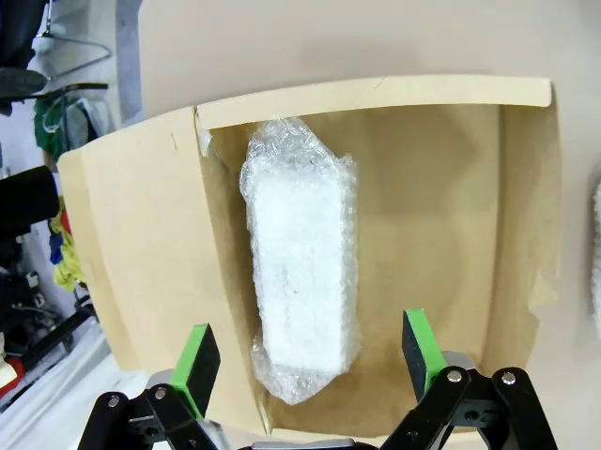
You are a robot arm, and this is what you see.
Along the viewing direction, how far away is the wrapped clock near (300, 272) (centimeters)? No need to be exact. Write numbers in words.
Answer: Nineteen centimetres.
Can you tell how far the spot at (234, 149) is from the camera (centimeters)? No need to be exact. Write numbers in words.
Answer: Nineteen centimetres.
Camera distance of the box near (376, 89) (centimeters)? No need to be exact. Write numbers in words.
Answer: Fourteen centimetres.
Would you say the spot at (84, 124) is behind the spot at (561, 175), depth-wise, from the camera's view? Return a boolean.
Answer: True
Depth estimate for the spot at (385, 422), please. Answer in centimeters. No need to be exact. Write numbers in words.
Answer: Twenty-three centimetres.
